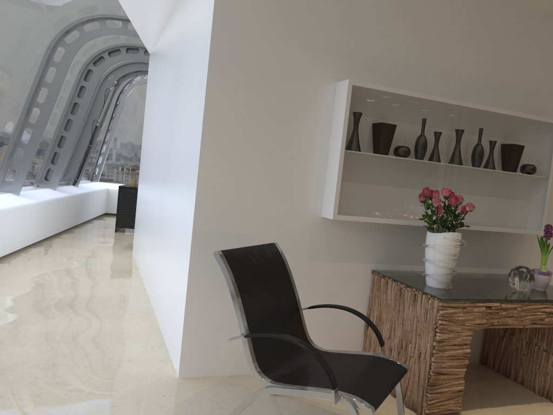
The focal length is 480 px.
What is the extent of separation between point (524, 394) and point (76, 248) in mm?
5845

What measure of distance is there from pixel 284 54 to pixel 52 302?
3.06m

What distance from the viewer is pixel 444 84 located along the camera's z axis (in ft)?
11.8

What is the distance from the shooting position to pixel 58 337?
3.54 metres

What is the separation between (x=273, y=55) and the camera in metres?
3.10

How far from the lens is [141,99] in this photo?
11.0 m

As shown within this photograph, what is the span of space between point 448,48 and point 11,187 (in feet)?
18.9

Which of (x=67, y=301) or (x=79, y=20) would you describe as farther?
(x=79, y=20)

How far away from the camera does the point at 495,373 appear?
12.4 ft

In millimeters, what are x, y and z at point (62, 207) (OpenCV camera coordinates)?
(-3498, 4, 7824)

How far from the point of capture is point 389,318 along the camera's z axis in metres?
3.27

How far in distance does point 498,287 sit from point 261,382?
76.5 inches

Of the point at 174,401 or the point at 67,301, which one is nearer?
the point at 174,401

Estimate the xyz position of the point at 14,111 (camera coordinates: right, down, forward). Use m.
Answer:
(-3.35, -1.23, 6.14)

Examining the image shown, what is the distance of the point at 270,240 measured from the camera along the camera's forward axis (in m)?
3.22

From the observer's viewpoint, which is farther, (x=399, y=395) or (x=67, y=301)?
(x=67, y=301)

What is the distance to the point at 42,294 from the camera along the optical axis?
4565mm

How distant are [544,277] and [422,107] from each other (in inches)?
58.5

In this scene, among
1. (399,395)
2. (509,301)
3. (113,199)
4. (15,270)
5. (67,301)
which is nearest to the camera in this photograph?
(399,395)

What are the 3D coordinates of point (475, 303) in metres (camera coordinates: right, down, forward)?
(1.20, 0.58, 2.90)

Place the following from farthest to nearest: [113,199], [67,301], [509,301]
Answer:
[113,199], [67,301], [509,301]

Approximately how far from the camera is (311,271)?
335 cm

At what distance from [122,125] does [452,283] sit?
9511 millimetres
